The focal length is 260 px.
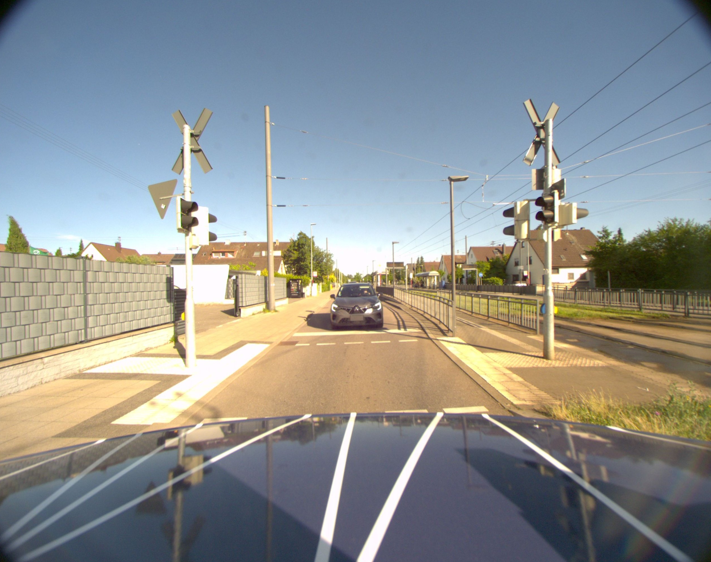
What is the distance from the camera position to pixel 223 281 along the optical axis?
18.3m

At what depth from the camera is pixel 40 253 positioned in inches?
792

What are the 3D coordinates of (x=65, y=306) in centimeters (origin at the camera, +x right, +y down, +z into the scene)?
(-471, 41, 411)

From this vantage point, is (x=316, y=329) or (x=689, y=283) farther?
(x=689, y=283)

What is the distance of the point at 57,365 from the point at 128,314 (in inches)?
59.3

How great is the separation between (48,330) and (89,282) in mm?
974

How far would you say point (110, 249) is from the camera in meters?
47.8

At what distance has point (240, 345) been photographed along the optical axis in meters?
7.02

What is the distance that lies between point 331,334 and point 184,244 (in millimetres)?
5243

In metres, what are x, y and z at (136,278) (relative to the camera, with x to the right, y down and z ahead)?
(-4.73, -0.04, 5.49)

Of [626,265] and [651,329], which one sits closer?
[651,329]

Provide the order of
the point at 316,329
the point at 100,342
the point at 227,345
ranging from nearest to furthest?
1. the point at 100,342
2. the point at 227,345
3. the point at 316,329

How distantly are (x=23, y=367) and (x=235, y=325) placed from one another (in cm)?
627

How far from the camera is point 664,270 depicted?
20.2 meters

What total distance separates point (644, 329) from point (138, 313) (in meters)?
14.2

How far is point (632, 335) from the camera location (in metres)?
7.27

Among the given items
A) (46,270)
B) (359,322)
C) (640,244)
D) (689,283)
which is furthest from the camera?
(640,244)

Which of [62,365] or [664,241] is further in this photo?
[664,241]

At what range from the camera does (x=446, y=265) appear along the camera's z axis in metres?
77.3

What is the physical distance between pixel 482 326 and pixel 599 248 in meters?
19.4

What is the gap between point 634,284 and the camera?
22.0 meters

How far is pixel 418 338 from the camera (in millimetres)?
7478

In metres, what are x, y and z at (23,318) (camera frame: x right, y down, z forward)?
(-4.67, 0.52, 3.55)
